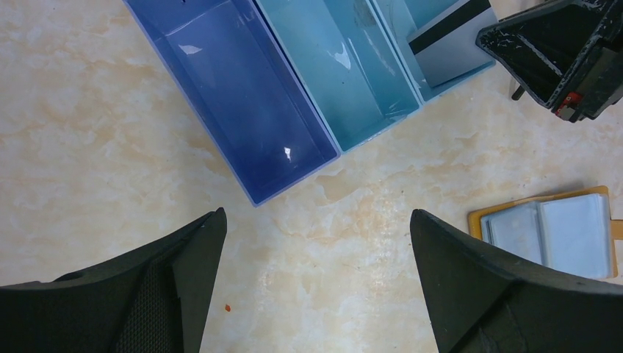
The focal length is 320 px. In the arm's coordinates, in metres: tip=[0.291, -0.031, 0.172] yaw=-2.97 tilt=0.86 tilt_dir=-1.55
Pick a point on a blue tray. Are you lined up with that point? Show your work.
Blue tray: pixel (209, 34)
Spot straight below the gripper: (289, 193)
Gap right in the image ≈ -0.072 m
Gap up in the image ≈ 0.141 m
Image right, in the arm's axes = (cos(yaw), sin(yaw)) = (cos(-2.97), sin(-2.97)) = (-0.985, -0.171)
Image up, in the arm's axes = (-sin(yaw), cos(yaw)) = (0.171, -0.985)
Move = gap right · image right + gap up · image up = -0.072 · (-0.985, -0.171) + 0.141 · (0.171, -0.985) = (0.095, -0.127) m
New position = tip + move = (0.291, -0.031) + (0.095, -0.127) = (0.386, -0.158) m
Length of the move = √(0.095² + (-0.127)²) = 0.159 m
Lined up (within 0.02 m)? 0.159 ≥ 0.02, so no
